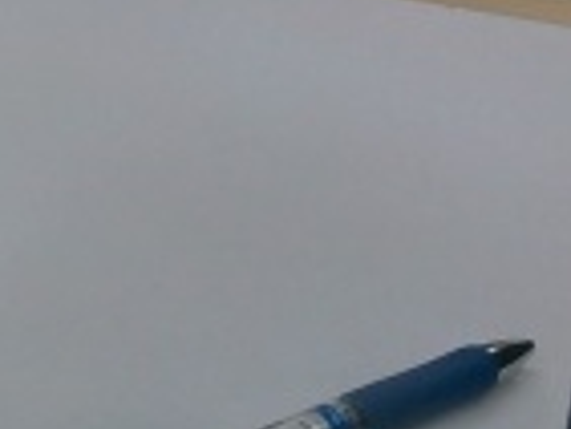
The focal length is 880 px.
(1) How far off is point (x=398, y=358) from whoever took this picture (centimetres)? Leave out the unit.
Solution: 22.3
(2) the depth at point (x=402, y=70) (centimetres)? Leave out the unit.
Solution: 36.2
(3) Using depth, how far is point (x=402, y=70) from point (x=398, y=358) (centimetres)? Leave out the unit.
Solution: 16.6
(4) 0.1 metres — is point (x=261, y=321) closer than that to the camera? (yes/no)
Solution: No.
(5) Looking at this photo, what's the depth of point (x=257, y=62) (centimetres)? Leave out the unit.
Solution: 35.3
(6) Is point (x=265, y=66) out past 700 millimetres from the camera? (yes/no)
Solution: No.
